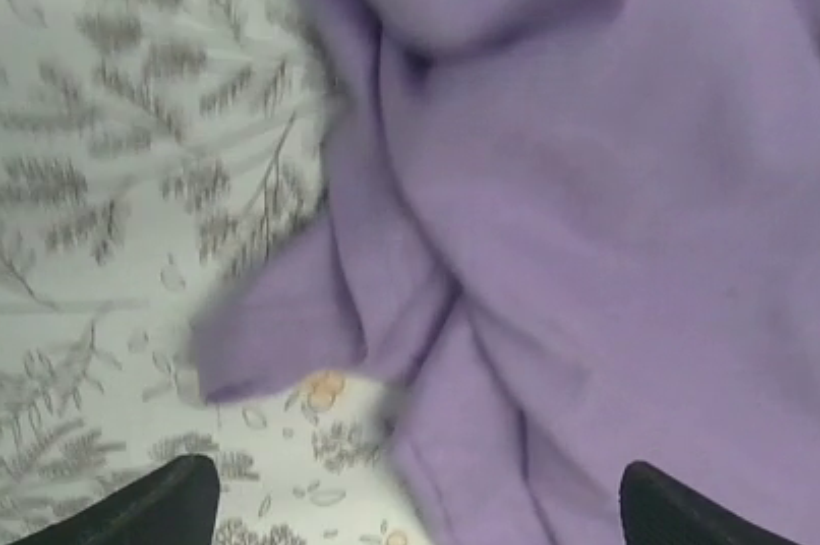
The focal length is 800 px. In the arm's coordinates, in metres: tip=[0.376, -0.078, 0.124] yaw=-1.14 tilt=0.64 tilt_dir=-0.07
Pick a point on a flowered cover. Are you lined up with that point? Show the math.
Flowered cover: at (57, 86)
Spot straight below the gripper: (301, 330)
Offset right in the image ~ -0.059 m
Offset up in the image ~ 0.070 m
Image right, in the arm's axes = (cos(yaw), sin(yaw)) = (cos(-1.14), sin(-1.14)) = (0.418, -0.909)
Image up, in the arm's axes = (-sin(yaw), cos(yaw)) = (0.909, 0.418)
Move = offset right * image right + offset up * image up = -0.059 * (0.418, -0.909) + 0.070 * (0.909, 0.418) = (0.039, 0.083) m
Goal = tip + move = (0.376, -0.078) + (0.039, 0.083) = (0.415, 0.005) m
Distance to move = sqrt(0.039**2 + 0.083**2) = 0.092 m
Lined up (within 0.02 m)? 0.092 >= 0.02, so no
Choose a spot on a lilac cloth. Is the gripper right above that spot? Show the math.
Lilac cloth: at (672, 212)
Spot straight below the gripper: (301, 330)
Offset right in the image ~ 0.120 m
Offset up in the image ~ 0.033 m
Image right, in the arm's axes = (cos(yaw), sin(yaw)) = (cos(-1.14), sin(-1.14)) = (0.418, -0.909)
Image up, in the arm's axes = (-sin(yaw), cos(yaw)) = (0.909, 0.418)
Move = offset right * image right + offset up * image up = 0.120 * (0.418, -0.909) + 0.033 * (0.909, 0.418) = (0.080, -0.095) m
Goal = tip + move = (0.376, -0.078) + (0.080, -0.095) = (0.456, -0.173) m
Distance to move = sqrt(0.080**2 + (-0.095)**2) = 0.124 m
Lined up (within 0.02 m)? 0.124 >= 0.02, so no
